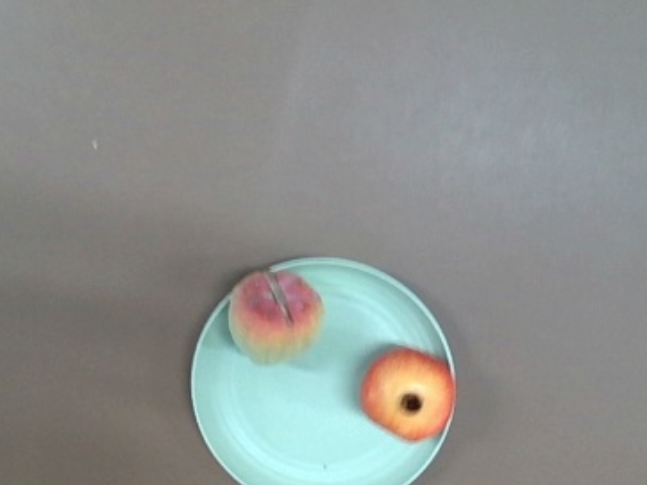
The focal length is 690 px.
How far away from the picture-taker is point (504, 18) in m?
0.57

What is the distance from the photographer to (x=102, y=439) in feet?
2.03

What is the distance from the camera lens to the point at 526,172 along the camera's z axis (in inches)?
22.72

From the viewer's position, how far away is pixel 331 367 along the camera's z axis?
59.5 cm

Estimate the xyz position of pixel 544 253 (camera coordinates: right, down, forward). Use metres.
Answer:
(0.182, 0.010, 0.583)

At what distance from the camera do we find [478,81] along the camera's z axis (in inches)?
22.54

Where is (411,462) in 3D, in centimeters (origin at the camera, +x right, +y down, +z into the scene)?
(7.7, 19.1, 58.7)

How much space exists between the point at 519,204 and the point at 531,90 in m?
0.09

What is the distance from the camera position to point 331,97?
1.902 ft

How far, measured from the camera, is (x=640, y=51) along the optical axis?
564 mm

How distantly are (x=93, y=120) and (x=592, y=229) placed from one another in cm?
42.5

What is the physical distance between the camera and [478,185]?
58.1 centimetres

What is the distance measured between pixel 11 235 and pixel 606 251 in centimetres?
51.0

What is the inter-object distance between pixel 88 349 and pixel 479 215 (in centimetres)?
36.2

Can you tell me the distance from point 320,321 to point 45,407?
280mm

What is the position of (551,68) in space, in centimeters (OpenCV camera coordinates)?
(17.9, -13.5, 56.9)

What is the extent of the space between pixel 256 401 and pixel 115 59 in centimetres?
31.3

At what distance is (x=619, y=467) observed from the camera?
0.60 metres
